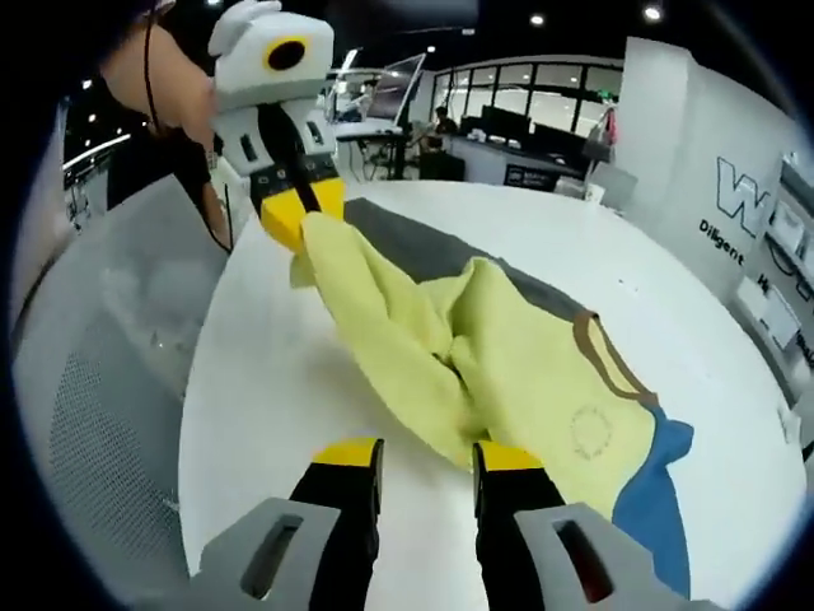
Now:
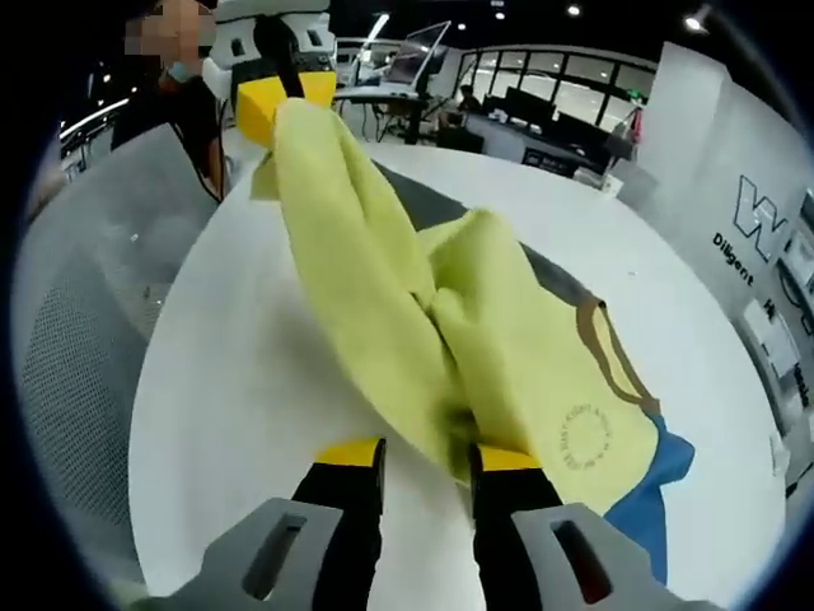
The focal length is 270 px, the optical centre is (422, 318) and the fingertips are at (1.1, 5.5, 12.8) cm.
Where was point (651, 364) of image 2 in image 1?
[648, 362]
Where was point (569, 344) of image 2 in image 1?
[568, 356]
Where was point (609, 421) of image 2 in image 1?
[610, 417]
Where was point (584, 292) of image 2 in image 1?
[578, 307]
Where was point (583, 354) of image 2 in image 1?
[581, 363]
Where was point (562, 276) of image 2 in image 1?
[557, 298]
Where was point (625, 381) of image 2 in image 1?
[622, 381]
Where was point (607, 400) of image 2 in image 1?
[606, 399]
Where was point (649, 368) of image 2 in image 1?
[644, 365]
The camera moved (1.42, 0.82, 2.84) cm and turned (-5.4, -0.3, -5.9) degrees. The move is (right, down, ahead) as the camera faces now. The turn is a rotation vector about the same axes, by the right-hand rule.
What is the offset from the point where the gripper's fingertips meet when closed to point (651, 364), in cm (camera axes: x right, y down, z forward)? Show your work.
Match in image 1: (648, 362)
Lens distortion: too large to triangulate
Depth by eye: about 20.9 cm
Right of the camera: about 24.8 cm
Down from the camera: about 5.0 cm
From the fingertips = (right, down, depth) - fingertips = (24.8, 5.0, 20.9) - (1.1, 5.5, 12.8) = (23.7, -0.5, 8.1) cm
Is that point where the fingertips would close? no
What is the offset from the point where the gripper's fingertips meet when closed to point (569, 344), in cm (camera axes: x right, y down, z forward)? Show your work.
Match in image 1: (568, 356)
Lens distortion: too large to triangulate
Depth by eye: about 19.3 cm
Right of the camera: about 11.8 cm
Down from the camera: about 2.1 cm
From the fingertips = (right, down, depth) - fingertips = (11.8, 2.1, 19.3) - (1.1, 5.5, 12.8) = (10.7, -3.4, 6.5) cm
Is that point where the fingertips would close? no
